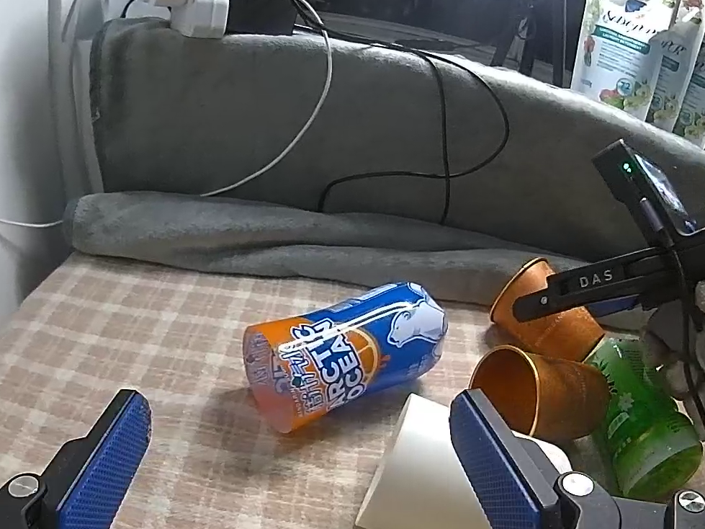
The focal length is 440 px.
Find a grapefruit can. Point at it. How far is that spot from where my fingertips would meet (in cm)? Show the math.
Where the fingertips would meet: pixel (300, 391), depth: about 13.1 cm
Grapefruit can: pixel (310, 363), depth: about 23.1 cm
Forward = object depth - fingertip depth = 23.1 - 13.1 = 10.0 cm
Right of the fingertips: about 0.5 cm
Down from the fingertips: about 1.2 cm
Distance = sqrt(forward^2 + right^2 + down^2) = sqrt(10.0^2 + 0.5^2 + 1.2^2) = 10.1 cm
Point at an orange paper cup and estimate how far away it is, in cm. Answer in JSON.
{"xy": [551, 399], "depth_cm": 21.7}
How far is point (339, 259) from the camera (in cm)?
37.7
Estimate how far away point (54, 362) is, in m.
0.275
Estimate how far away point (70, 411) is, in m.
0.245
